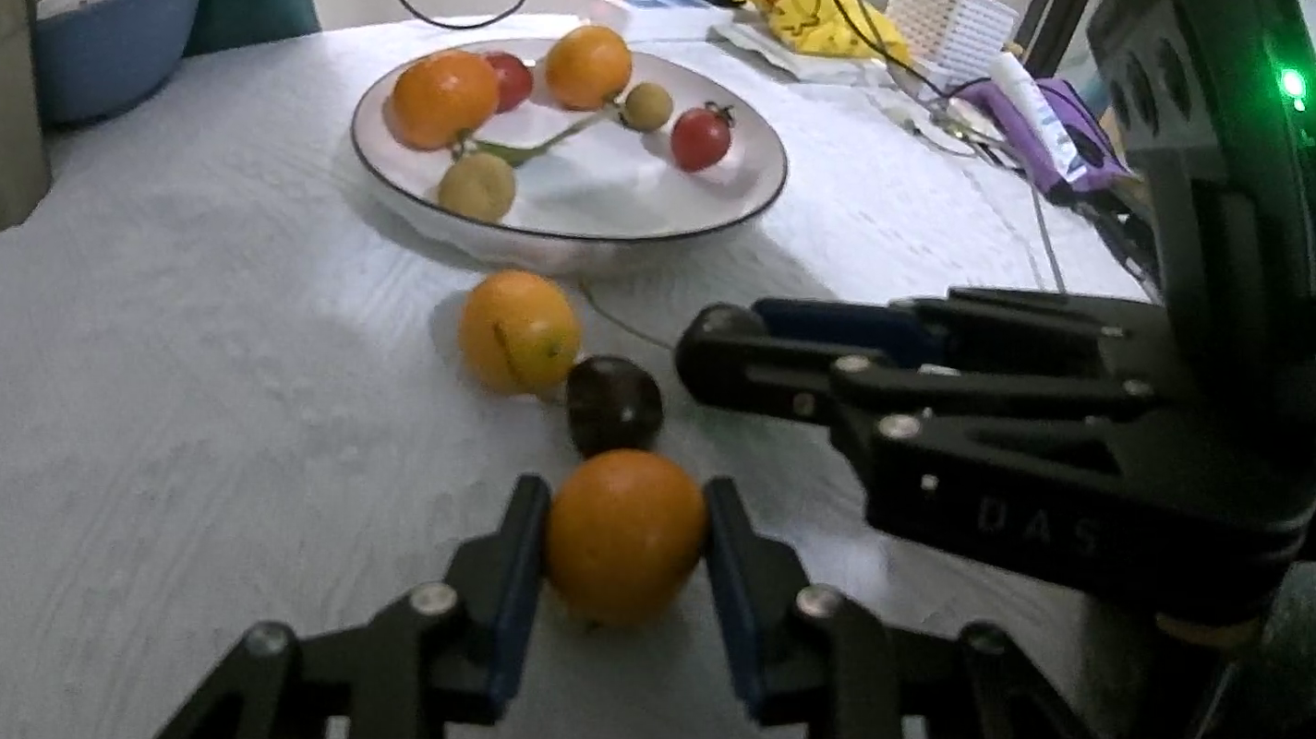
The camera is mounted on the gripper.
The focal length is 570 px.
> If you measured straight from the red tomato @ 705,130 to the white plate @ 607,201 with a ruler, what would you get in cm? Leave out the unit.
5.5
> Measured side to side, is the yellow-brown round fruit @ 627,522 larger than 5 cm? Reply YES or NO.
NO.
> Depth-wise, the dark fruit @ 612,397 or the red tomato @ 705,130: which comes first?
dark fruit
> distance from camera to the yellow-brown round fruit @ 627,522 in cm? Leave out the unit.
9.9
> Depth to the white plate @ 607,201, please. [cm] Leave out the unit.
21.3
